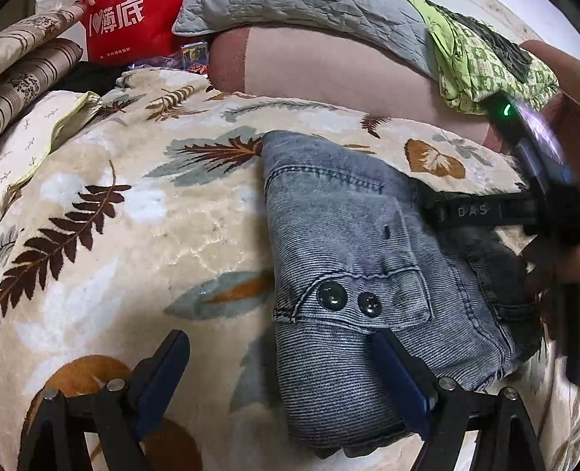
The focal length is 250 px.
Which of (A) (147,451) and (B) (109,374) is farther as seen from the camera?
(B) (109,374)

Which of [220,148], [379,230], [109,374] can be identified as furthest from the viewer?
[220,148]

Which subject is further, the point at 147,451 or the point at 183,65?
the point at 183,65

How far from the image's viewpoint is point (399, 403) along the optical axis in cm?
7.0

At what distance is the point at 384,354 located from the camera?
0.292ft

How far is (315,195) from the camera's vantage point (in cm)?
16.4

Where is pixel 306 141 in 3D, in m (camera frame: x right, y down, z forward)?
(0.015, -0.080, 0.203)

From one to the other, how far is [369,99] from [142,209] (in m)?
0.50

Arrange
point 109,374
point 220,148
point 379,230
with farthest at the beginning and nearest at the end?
point 220,148 > point 379,230 > point 109,374

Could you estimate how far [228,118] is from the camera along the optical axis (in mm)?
331

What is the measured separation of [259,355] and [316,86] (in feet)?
1.71

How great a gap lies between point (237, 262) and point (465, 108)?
23.21 inches

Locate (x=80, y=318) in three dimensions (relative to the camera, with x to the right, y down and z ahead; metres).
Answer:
(-0.136, 0.049, 0.115)

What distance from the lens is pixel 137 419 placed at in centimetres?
5.0

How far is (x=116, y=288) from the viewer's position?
0.14 m

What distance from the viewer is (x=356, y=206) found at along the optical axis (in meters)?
0.17

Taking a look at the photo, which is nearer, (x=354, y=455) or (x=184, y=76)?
(x=354, y=455)

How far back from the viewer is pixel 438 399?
0.06m

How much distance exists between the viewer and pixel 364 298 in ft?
0.38

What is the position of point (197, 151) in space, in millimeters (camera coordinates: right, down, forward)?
(-101, -96, 258)

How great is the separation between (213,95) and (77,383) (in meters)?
0.51

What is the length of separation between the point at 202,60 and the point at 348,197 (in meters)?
0.53

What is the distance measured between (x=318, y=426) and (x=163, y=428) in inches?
3.05
